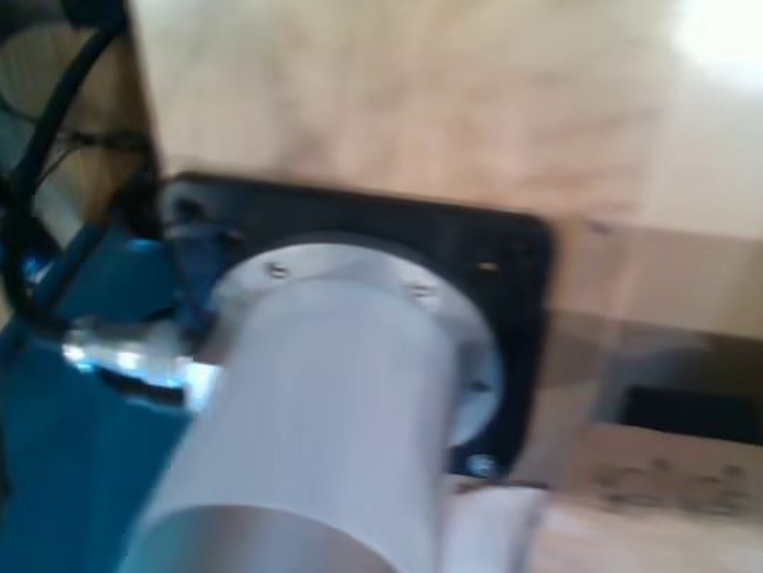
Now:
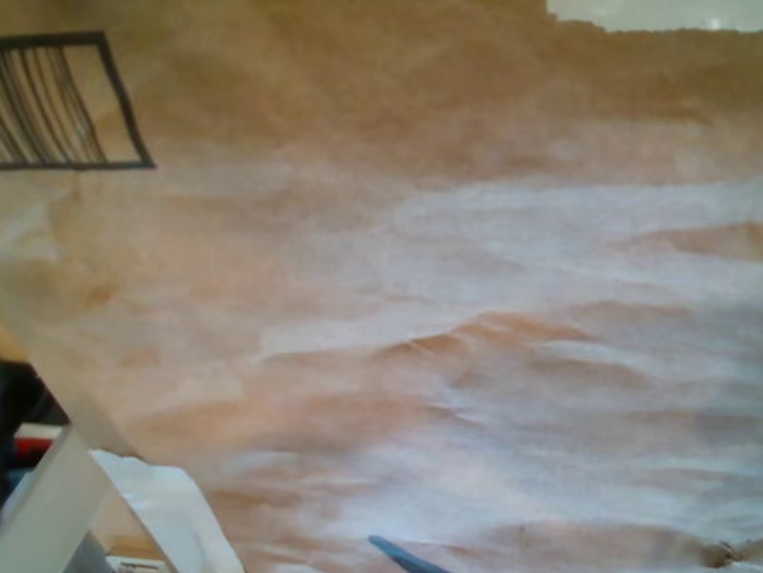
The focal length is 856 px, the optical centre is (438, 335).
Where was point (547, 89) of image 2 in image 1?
out of view
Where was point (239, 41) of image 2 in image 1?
out of view
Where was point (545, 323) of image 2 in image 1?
out of view
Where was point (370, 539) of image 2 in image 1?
out of view
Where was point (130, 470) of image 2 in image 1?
out of view
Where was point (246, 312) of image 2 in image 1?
out of view
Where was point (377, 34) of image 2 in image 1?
out of view
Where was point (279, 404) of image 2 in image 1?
out of view
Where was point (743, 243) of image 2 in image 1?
out of view
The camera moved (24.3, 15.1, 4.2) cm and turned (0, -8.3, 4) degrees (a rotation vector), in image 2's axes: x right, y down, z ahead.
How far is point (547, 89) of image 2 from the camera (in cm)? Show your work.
Same point in image 1: out of view, so can't triangulate
Estimated depth ≈ 20.3 cm
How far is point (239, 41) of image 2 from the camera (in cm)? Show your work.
Same point in image 1: out of view, so can't triangulate
Estimated depth ≈ 20.6 cm
